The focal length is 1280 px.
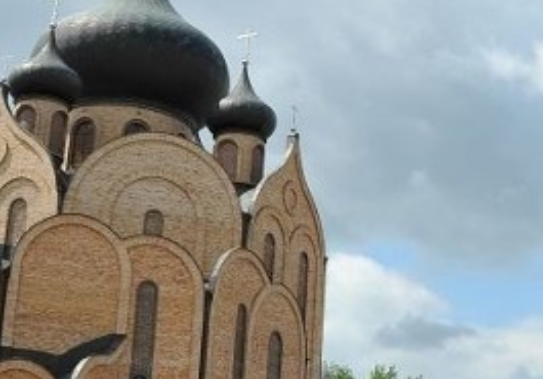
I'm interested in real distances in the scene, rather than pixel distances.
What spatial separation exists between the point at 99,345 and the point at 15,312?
7.76 feet

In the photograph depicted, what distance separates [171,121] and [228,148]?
2169 millimetres

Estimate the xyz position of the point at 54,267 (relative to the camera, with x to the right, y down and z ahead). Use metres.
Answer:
(-5.80, 2.09, 33.84)

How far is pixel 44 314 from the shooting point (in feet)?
110

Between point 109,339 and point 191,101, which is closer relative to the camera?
point 109,339

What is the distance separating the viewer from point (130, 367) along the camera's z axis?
1312 inches

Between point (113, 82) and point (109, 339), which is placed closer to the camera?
point (109, 339)

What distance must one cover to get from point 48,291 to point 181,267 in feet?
11.9

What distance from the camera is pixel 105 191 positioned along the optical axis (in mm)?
36486

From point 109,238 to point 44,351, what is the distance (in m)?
3.47

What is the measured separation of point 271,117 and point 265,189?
3.59 m

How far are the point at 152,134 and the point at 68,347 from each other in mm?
7062

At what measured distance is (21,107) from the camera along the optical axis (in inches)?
1538

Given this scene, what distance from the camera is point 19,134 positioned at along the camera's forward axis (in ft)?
122

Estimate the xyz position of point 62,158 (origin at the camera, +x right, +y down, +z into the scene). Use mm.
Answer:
(-6414, -940, 38863)

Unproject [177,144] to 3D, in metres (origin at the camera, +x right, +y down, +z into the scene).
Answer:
(-2.74, -1.31, 37.07)

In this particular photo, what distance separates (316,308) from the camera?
4194cm

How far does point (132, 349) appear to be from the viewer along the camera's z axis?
1322 inches

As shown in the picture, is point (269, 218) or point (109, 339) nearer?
point (109, 339)

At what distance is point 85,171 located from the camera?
36360 mm

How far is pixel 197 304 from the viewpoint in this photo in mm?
33846
